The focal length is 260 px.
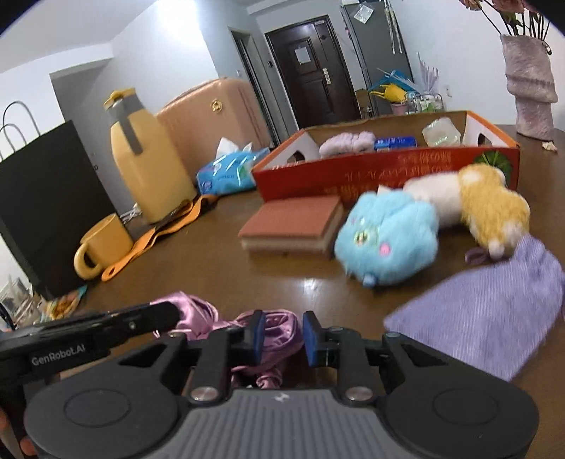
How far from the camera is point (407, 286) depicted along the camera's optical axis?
0.186 meters

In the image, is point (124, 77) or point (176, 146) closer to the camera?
point (176, 146)

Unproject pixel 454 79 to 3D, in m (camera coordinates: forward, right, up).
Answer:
(1.082, 1.050, 1.078)

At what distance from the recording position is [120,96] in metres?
0.384

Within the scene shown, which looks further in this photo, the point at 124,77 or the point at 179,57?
the point at 124,77

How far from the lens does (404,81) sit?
5.933 feet

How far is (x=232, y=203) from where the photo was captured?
17.89 inches

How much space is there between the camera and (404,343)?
0.082 metres

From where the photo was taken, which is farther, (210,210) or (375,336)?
(210,210)

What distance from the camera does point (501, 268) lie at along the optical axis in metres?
0.116

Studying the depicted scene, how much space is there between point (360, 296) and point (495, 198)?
0.139m

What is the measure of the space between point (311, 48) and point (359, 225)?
15.545 feet

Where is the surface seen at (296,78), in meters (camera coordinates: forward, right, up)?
(3.827, 0.224, 3.071)

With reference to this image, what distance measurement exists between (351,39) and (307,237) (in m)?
3.021

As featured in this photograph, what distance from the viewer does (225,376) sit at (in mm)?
64

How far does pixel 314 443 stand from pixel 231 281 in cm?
23.4

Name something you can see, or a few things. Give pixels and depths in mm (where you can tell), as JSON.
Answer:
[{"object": "purple knit pouch", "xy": [487, 314], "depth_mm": 103}, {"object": "blue plush", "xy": [387, 244], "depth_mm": 176}, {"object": "red-brown sponge", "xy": [293, 226], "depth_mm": 253}, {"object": "orange cardboard box", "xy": [388, 168], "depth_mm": 247}, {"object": "black bag", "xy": [42, 208]}]

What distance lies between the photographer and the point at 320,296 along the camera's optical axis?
0.210 metres
